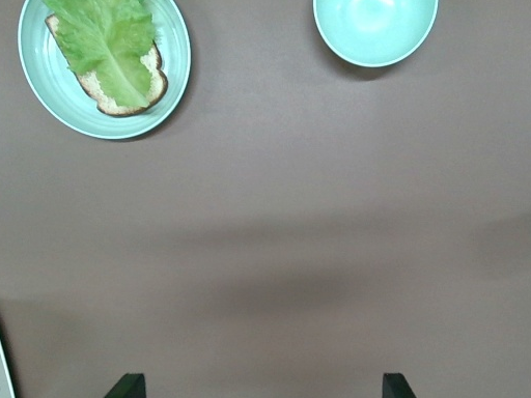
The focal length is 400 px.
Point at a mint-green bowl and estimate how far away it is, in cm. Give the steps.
Location: (373, 21)
Endpoints: (316, 22), (434, 22)
Span in the image = 434 - 316 = 118 px
Real span ≈ 12.9 cm
Distance from the camera = focal length × real span / span in the image = 400 × 12.9 / 118 = 43.7 cm
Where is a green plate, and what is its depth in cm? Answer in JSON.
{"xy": [55, 86], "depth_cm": 49.1}
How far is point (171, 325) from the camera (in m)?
0.571
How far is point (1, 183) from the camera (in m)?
0.527
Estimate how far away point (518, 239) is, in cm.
55.0
